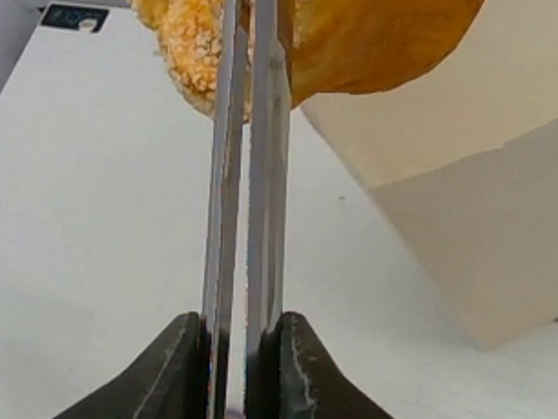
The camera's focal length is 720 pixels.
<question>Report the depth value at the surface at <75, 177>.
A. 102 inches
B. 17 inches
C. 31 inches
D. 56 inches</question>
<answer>C.</answer>
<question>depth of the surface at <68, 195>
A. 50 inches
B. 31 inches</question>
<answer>B.</answer>
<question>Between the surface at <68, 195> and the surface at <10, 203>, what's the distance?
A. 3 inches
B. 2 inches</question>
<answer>A.</answer>
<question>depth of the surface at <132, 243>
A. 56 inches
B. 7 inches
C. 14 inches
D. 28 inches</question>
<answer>D.</answer>
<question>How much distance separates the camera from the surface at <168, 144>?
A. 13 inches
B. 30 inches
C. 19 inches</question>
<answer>B.</answer>
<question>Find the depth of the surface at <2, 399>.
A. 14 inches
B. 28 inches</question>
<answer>B.</answer>
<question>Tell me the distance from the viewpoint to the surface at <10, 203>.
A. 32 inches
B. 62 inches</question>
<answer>A.</answer>
